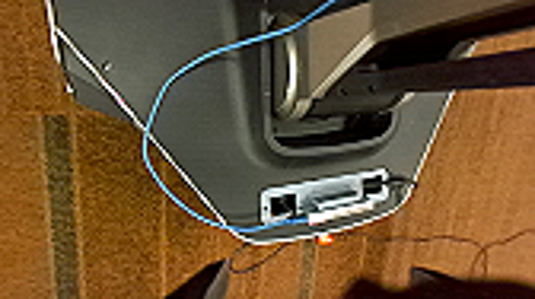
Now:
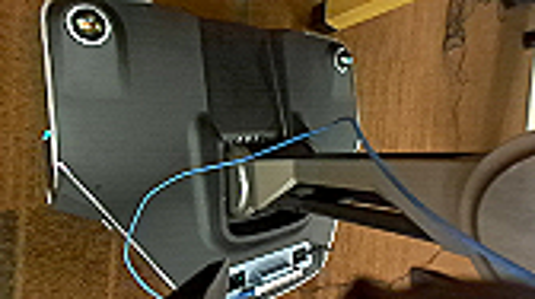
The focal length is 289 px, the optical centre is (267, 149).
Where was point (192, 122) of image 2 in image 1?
out of view
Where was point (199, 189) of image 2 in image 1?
[234, 81]
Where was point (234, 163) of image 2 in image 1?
[280, 33]
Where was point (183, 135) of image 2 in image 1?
[214, 2]
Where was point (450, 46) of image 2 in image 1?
out of view
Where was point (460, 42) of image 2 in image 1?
out of view
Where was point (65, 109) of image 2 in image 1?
out of view
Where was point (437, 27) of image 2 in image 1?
out of view
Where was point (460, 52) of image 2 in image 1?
out of view
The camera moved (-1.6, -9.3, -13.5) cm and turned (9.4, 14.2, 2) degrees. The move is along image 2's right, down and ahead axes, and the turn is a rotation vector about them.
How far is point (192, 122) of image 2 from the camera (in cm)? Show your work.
In image 1: out of view, so can't triangulate
Estimated depth ~ 48.9 cm
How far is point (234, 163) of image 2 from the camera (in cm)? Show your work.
In image 1: (280, 33)
Lens distortion: small
With the camera's turn undone = (280, 33) rotated by (-9.4, -14.2, -2) degrees = (205, 84)
Parallax in y = 84 - 163 = -79 px
Pixels from centre = 84 - 149 = -65 px
Depth = (focal length * move down - pixels from centre * move ahead) / parallax = (289 * (-9.3) - (-65) * (-13.5)) / (-79) = (-2687.7 - 877.5) / (-79) = -3565.2 / (-79) = 45.1 cm
